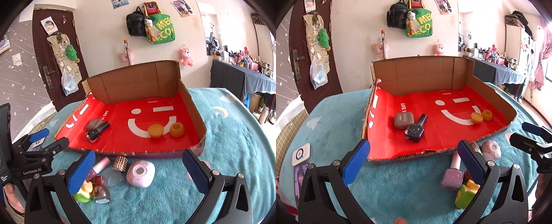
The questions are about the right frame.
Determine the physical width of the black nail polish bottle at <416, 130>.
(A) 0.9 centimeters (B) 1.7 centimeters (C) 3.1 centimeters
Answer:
C
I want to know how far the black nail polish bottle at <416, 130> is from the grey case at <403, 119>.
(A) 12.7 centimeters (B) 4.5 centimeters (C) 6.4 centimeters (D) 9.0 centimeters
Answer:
B
